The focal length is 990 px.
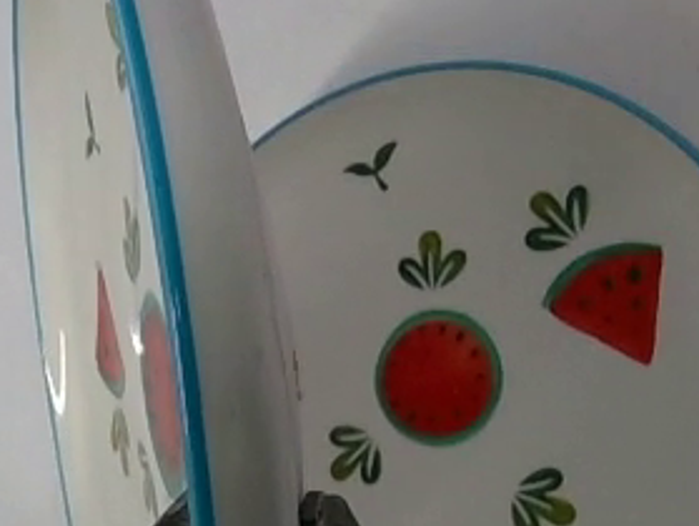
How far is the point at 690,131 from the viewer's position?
0.289m

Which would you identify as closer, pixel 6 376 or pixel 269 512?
pixel 269 512

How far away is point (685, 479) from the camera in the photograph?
0.259 metres

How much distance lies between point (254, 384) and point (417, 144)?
0.724 feet

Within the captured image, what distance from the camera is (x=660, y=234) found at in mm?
276

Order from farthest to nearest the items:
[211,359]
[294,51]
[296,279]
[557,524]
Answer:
[294,51] > [296,279] > [557,524] > [211,359]

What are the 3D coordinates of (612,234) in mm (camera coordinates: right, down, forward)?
(73, -7, 282)

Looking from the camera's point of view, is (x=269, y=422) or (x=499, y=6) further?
(x=499, y=6)

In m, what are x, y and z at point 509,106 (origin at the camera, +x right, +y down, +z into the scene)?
(0.047, -0.045, 0.301)

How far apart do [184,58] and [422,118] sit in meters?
0.207

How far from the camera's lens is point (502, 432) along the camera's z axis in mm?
284

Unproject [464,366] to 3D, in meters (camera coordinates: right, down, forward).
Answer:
(0.034, 0.031, 0.293)

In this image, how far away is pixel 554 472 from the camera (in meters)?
0.274

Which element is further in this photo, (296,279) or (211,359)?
(296,279)

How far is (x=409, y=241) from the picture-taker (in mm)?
309

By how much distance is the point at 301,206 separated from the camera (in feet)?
1.070

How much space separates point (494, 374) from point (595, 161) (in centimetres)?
6.6

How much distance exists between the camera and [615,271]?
0.918ft

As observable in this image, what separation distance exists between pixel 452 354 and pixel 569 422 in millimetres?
41

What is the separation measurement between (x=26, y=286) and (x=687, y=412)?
0.820ft

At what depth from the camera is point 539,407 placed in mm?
281

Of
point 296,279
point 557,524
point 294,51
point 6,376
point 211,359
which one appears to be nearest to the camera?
point 211,359

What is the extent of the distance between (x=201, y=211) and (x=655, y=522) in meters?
0.200
